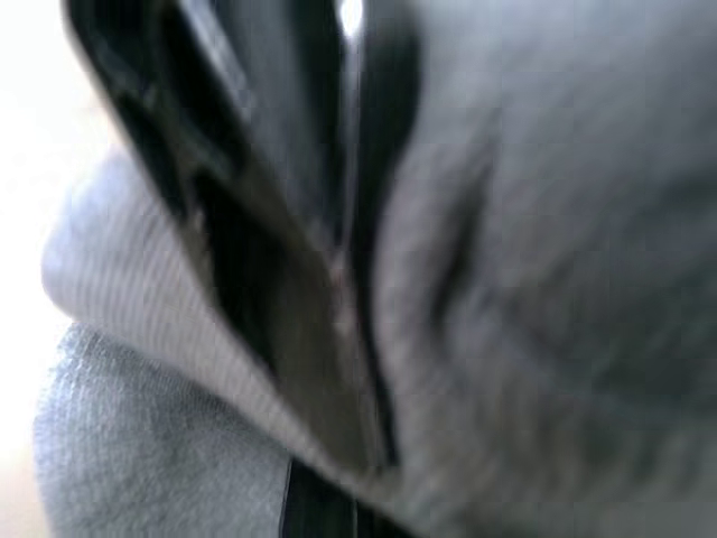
1. Depth estimate for pixel (654, 18), please. (in centimeters) Reply in plain English.
The camera is 6.7 cm from pixel (654, 18).
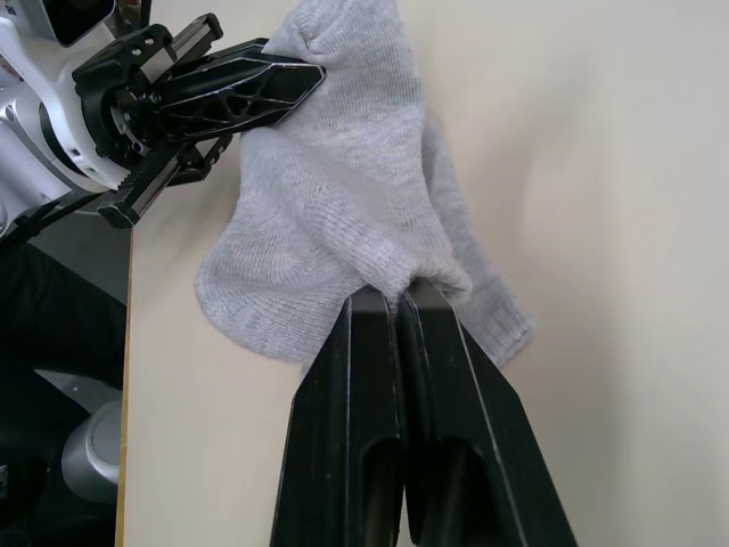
2. Depth estimate for pixel (165, 106), please. (in centimeters) Reply in plain English.
The camera is 17.8 cm from pixel (165, 106).
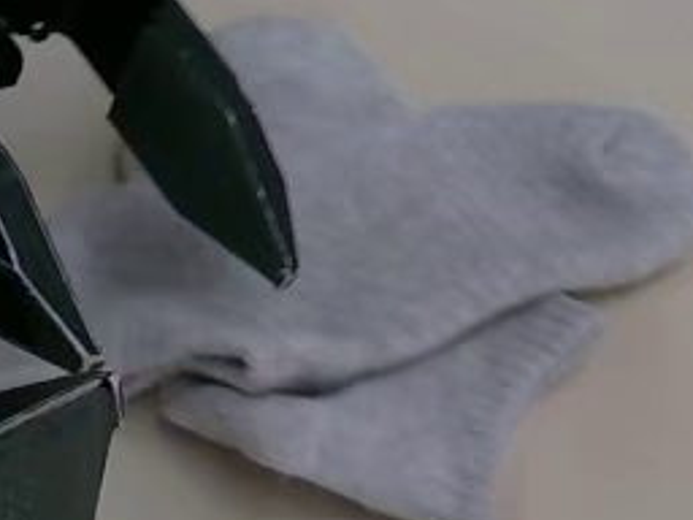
3. Depth estimate for pixel (420, 310), please. (in centimeters) Reply in plain English.
The camera is 23.2 cm from pixel (420, 310).
